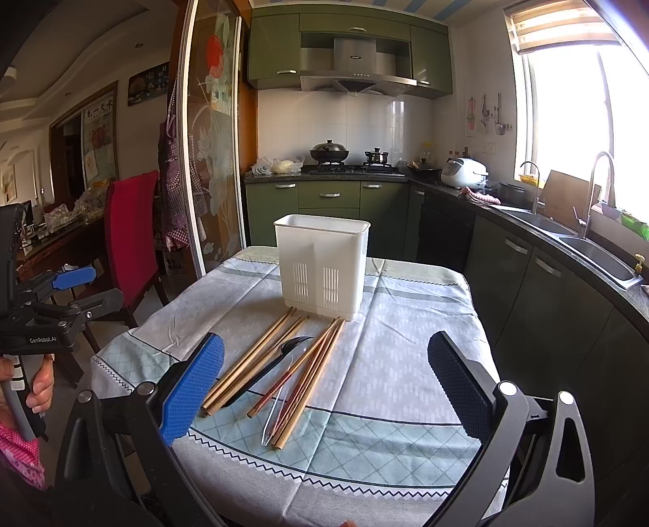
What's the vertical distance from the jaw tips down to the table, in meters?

I'd estimate 0.175m.

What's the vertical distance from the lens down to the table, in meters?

The camera is at 0.266m.

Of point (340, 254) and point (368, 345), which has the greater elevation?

It's point (340, 254).

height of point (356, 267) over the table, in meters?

It's 0.104m up.

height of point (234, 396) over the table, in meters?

Its height is 0.000m.

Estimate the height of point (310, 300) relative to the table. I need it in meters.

It's 0.028m up.

